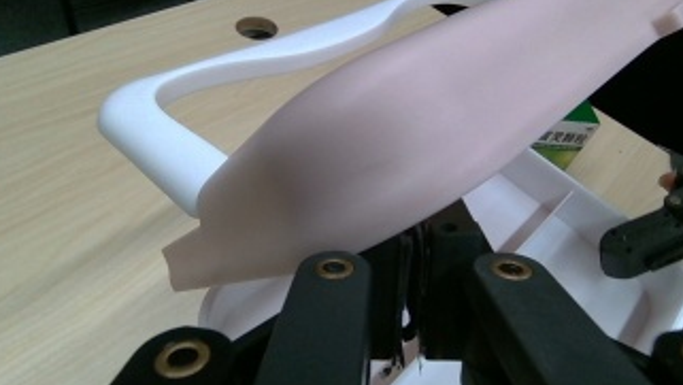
Between the spot at pixel (352,192) and the spot at pixel (543,196), which is nearer the lens?
Answer:
The spot at pixel (352,192).
Let me know the depth of the spot at pixel (39,86). Use centimetres.
Answer:
42.6 cm.
How far from the camera would you say the spot at pixel (164,39) is in centimetres?
Answer:
49.9 cm.
i need the depth for the spot at pixel (222,345)
Use centimetres.
Answer:
6.2 cm.
Depth reading at the spot at pixel (35,222) in centimetres?
Answer:
34.1 cm.
